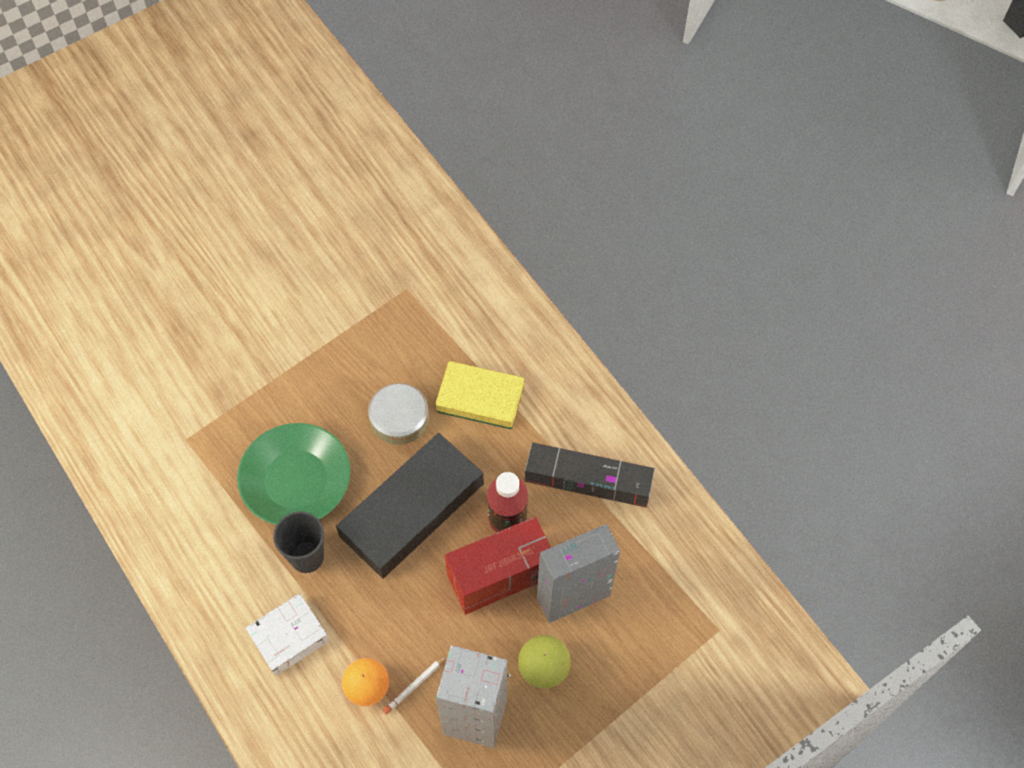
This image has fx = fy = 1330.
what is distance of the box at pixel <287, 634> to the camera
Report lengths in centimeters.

Approximately 174 centimetres

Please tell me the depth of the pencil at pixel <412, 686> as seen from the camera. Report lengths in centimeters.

Approximately 173 centimetres

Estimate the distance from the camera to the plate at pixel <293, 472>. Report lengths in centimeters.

Approximately 188 centimetres

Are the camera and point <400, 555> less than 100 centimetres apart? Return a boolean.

False

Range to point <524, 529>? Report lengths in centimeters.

Approximately 176 centimetres

